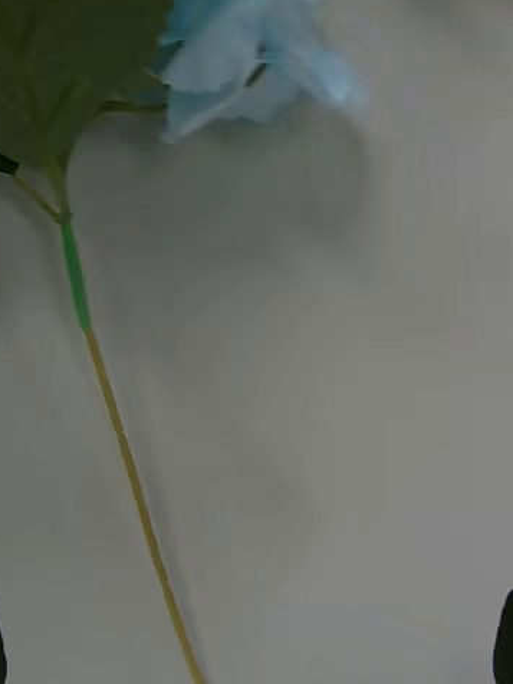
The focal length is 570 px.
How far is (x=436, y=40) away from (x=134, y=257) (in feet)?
0.396

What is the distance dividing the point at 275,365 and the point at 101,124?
108 millimetres

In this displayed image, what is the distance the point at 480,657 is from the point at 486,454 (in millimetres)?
59

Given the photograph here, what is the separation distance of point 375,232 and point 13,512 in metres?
0.162

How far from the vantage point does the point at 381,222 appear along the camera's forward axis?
0.179m

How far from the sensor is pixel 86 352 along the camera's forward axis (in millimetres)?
199

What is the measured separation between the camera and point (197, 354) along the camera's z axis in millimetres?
191

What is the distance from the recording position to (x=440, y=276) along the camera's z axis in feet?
0.573

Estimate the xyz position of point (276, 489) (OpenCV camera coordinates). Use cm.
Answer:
(0.6, 4.7, 18.4)

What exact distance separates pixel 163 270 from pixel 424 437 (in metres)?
0.101

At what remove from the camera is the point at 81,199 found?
0.202 meters

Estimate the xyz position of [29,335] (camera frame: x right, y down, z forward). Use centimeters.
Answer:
(-8.4, -0.2, 20.5)

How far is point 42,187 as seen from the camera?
8.07 inches

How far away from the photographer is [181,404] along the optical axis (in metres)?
0.192

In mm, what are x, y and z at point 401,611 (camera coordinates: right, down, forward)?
(44, 82, 174)

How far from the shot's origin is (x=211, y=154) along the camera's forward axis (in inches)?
7.55

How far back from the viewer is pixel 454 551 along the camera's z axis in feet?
0.563

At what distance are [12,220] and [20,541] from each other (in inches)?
4.67
